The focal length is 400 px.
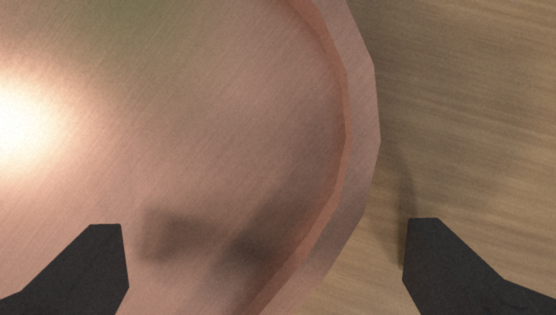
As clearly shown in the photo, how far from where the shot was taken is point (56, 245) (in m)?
0.124

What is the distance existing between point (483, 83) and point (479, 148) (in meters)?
0.018

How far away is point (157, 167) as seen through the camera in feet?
0.393

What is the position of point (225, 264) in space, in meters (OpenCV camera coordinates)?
(-0.016, 0.032, 0.120)

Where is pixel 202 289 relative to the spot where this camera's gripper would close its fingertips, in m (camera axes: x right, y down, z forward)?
(-0.020, 0.013, 0.010)

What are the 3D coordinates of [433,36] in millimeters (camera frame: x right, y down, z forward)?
(44, -34, 113)

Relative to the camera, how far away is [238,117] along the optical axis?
11.7 centimetres

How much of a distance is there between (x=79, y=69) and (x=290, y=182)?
0.237 ft

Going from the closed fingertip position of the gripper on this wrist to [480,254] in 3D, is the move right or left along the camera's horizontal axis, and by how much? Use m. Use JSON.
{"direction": "right", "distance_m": 0.061}

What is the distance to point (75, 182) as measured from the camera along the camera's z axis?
12.3 cm

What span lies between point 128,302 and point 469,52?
0.409 ft

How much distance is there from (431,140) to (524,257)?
1.67 inches

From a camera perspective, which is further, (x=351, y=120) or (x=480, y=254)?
(x=480, y=254)

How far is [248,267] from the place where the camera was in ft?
0.390

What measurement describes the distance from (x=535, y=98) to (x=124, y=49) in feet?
0.388

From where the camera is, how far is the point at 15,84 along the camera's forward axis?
0.123 metres

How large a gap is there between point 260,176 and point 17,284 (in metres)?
0.085

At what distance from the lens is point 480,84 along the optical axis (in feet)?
0.369

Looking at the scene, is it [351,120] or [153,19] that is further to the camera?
[153,19]

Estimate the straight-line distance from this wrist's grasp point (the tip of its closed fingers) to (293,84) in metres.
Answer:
0.048

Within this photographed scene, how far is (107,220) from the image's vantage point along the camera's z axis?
122mm

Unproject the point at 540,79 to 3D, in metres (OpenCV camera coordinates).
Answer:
(0.073, -0.022, 0.111)

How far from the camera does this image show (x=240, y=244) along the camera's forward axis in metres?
0.119
